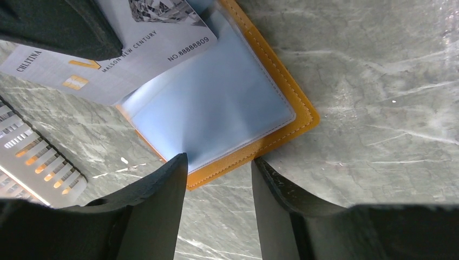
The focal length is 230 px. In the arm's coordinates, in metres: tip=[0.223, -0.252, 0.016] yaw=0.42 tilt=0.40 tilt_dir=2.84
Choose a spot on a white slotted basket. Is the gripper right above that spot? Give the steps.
White slotted basket: pixel (40, 176)
Spot straight below the gripper: (219, 158)
Error right in the picture ≈ -0.155 m
Error up in the picture ≈ -0.046 m
Picture right, in the arm's axes = (cos(yaw), sin(yaw)) = (cos(0.42), sin(0.42)) = (0.913, 0.408)
Picture up, in the arm's axes = (-sin(yaw), cos(yaw)) = (-0.408, 0.913)
Move = error right · picture right + error up · picture up = -0.155 · (0.913, 0.408) + (-0.046) · (-0.408, 0.913) = (-0.123, -0.105) m
New position = tip + move = (0.223, -0.252) + (-0.123, -0.105) = (0.100, -0.357) m
Length of the move = √((-0.123)² + (-0.105)²) = 0.162 m
Lined up (within 0.02 m)? 0.162 ≥ 0.02, so no
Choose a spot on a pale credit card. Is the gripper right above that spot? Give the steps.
Pale credit card: pixel (164, 34)
Spot straight below the gripper: (219, 158)
Error right in the picture ≈ -0.019 m
Error up in the picture ≈ 0.078 m
Picture right, in the arm's axes = (cos(yaw), sin(yaw)) = (cos(0.42), sin(0.42)) = (0.913, 0.408)
Picture up, in the arm's axes = (-sin(yaw), cos(yaw)) = (-0.408, 0.913)
Move = error right · picture right + error up · picture up = -0.019 · (0.913, 0.408) + 0.078 · (-0.408, 0.913) = (-0.049, 0.063) m
New position = tip + move = (0.223, -0.252) + (-0.049, 0.063) = (0.174, -0.189) m
Length of the move = √((-0.049)² + 0.063²) = 0.080 m
Lined up (within 0.02 m)? 0.080 ≥ 0.02, so no
